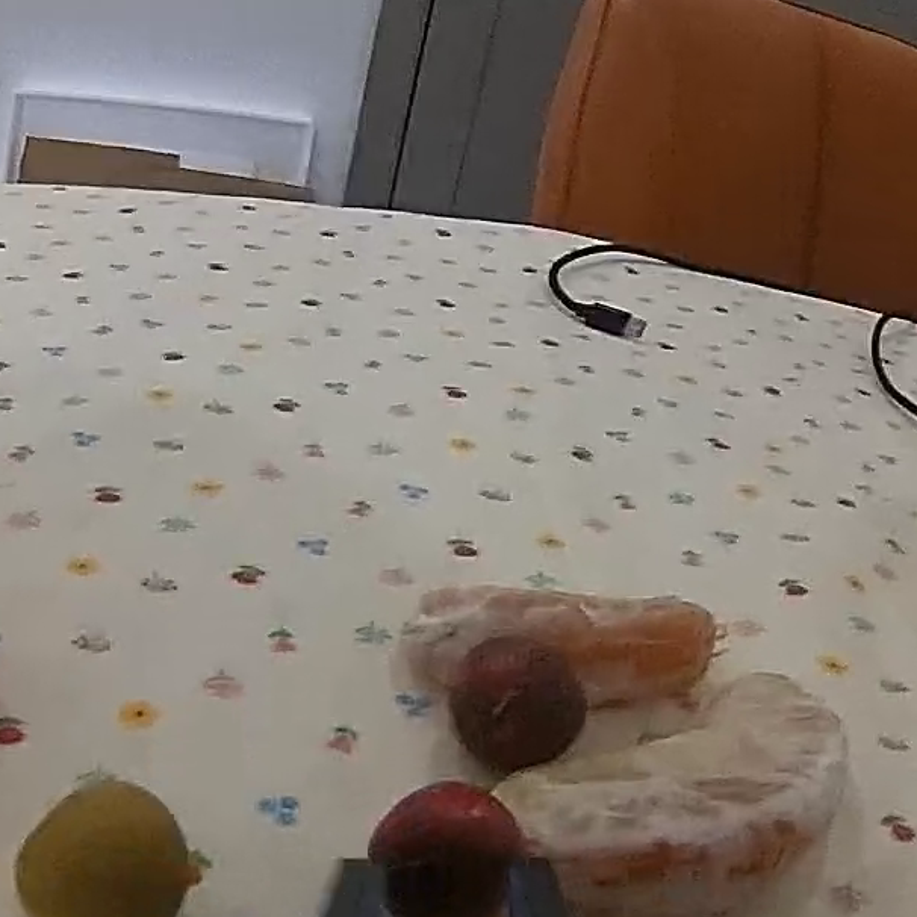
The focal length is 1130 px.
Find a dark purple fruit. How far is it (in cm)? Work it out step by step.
Pixel: (518, 702)
Edge pixels: (452, 723), (579, 679)
Apparent size = sqrt((579 - 452)^2 + (723 - 679)^2) = 134 px
Physical size ≈ 2.6 cm
Distance from the camera = focal length * physical size / apparent size = 1130 * 2.6 / 134 = 21.9 cm
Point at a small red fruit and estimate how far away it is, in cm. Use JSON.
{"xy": [447, 858], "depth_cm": 17.3}
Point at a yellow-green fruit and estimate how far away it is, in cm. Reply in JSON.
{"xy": [97, 870], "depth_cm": 15.4}
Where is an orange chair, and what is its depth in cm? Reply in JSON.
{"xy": [813, 168], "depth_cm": 68.0}
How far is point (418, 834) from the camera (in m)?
0.17
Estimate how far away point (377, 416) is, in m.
0.33
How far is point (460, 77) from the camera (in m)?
1.54
